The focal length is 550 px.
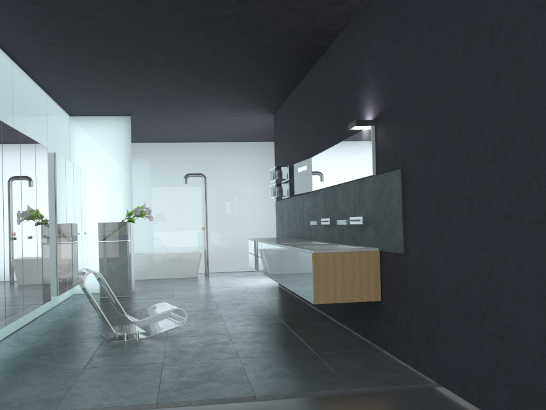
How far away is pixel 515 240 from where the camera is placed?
3490mm

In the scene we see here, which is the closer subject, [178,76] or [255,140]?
[178,76]

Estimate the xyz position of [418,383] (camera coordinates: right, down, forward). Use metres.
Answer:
(1.22, 1.50, 4.64)

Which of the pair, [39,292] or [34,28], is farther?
[39,292]

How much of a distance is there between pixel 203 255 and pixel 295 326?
28.7 ft

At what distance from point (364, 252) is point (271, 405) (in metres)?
2.14

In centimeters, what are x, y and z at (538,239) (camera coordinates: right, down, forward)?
(156, 20, 327)

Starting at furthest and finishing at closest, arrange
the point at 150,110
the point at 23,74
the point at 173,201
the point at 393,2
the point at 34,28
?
the point at 173,201
the point at 150,110
the point at 23,74
the point at 34,28
the point at 393,2

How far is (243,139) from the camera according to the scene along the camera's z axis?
1562cm

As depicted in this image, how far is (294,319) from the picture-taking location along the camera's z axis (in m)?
7.81

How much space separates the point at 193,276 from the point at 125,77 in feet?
22.8

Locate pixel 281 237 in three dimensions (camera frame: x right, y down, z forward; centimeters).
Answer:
(17, 66, 1096)

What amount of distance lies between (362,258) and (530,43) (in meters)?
2.99

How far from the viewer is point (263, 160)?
16.1m

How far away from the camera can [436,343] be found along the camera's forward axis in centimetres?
460

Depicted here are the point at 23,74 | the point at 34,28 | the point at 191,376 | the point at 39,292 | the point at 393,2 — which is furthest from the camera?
the point at 23,74

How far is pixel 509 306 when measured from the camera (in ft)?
11.7

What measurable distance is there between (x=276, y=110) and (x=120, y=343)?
6.74 meters

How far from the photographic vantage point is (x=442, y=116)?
4.42 metres

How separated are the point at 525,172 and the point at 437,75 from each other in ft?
4.64

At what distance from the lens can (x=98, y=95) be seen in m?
9.90

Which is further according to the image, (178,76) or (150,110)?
(150,110)

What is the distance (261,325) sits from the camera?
291 inches
